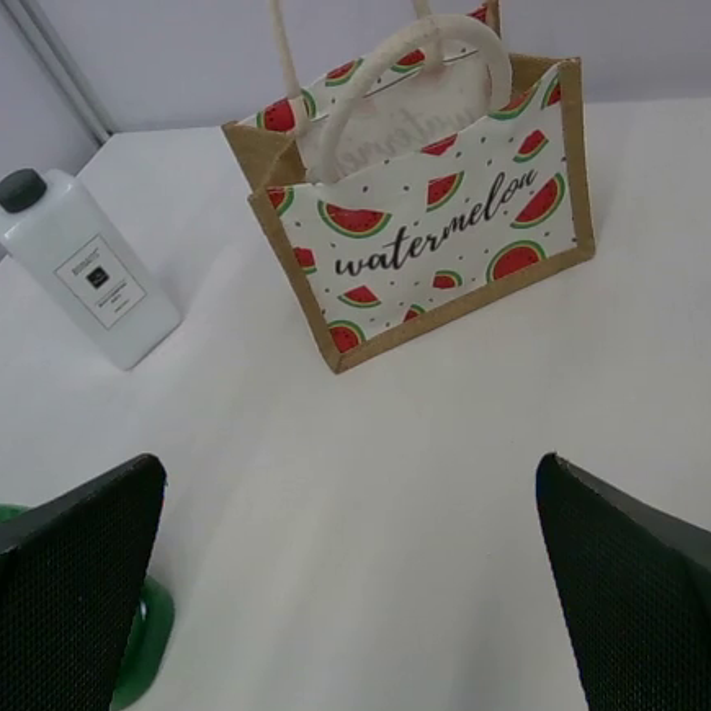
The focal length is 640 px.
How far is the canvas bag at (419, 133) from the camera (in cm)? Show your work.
Actual size: about 21.0 cm
Endpoints: (253, 210), (577, 62)
Apparent size = sqrt((577 - 253)^2 + (210 - 62)^2) = 356 px
Distance from the camera = focal length * actual size / apparent size = 640 * 21.0 / 356 = 37.8 cm
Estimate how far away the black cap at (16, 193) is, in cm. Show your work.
Actual size: about 3.4 cm
Endpoints: (3, 207), (36, 174)
Apparent size = sqrt((36 - 3)^2 + (207 - 174)^2) = 47 px
Distance from the camera = focal length * actual size / apparent size = 640 * 3.4 / 47 = 46.3 cm
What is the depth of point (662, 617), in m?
0.093
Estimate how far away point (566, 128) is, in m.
0.402
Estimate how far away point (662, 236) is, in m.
0.475
